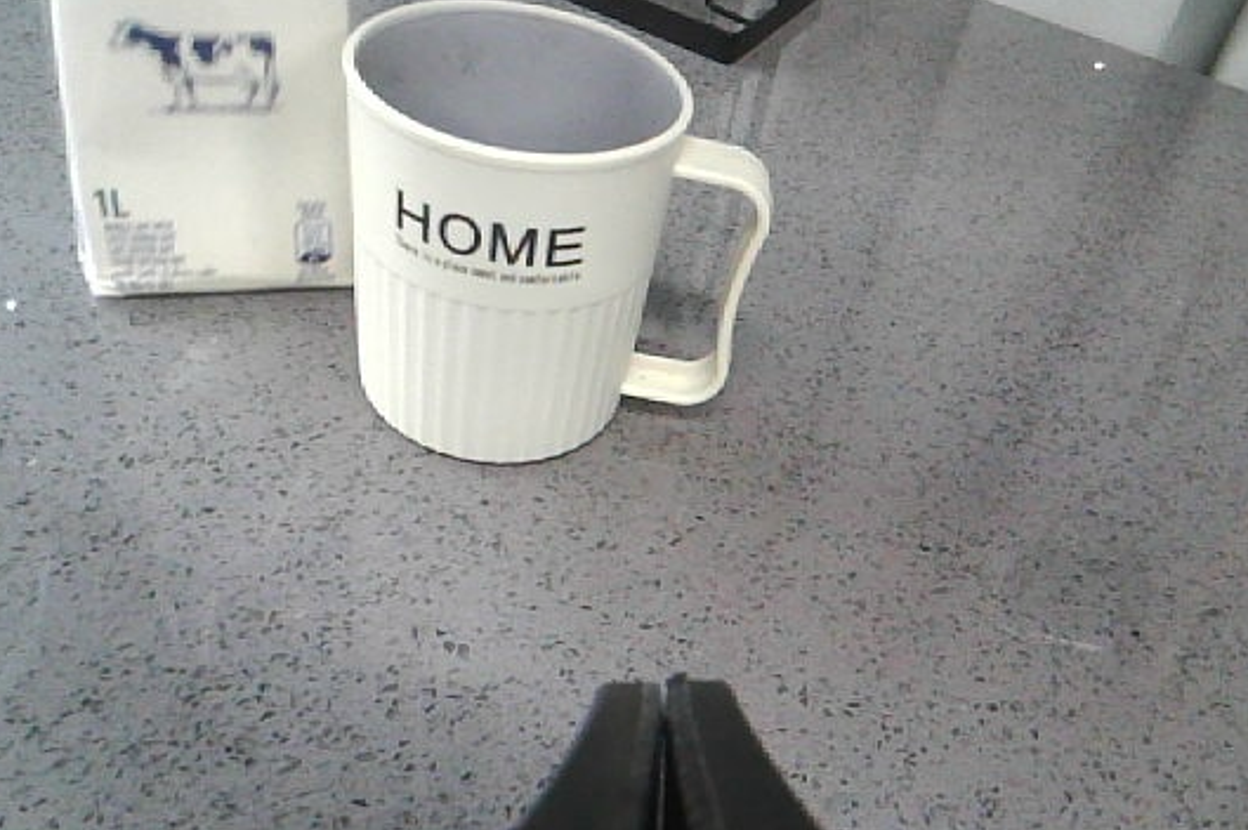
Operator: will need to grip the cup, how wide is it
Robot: Around 0.103 meters, I'd say.
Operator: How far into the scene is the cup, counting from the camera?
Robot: I'd estimate 0.288 meters.
